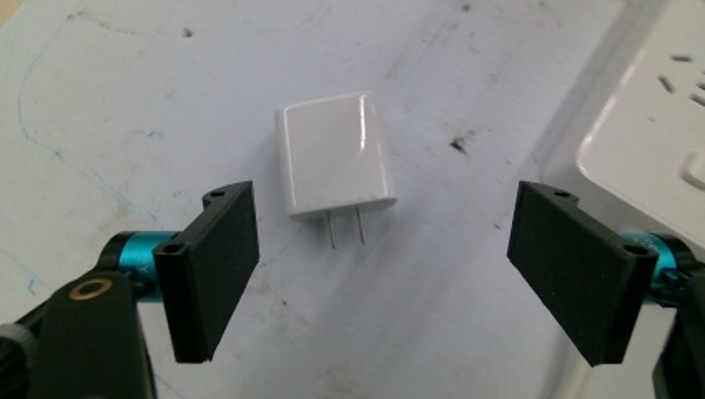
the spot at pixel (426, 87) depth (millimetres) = 183
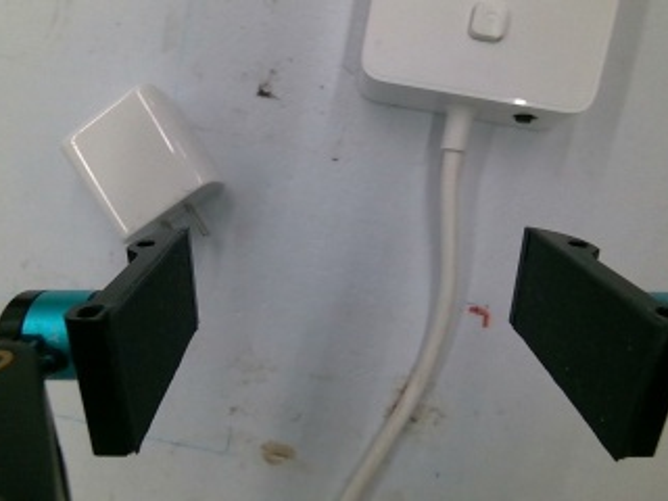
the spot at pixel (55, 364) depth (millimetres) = 74
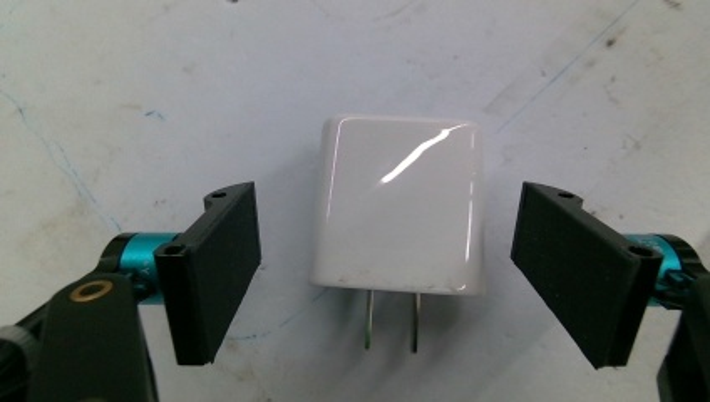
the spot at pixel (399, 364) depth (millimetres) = 111
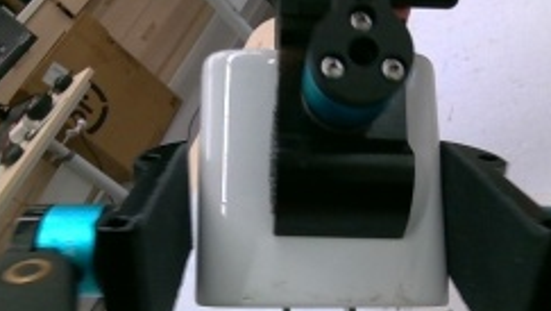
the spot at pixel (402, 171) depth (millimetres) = 82
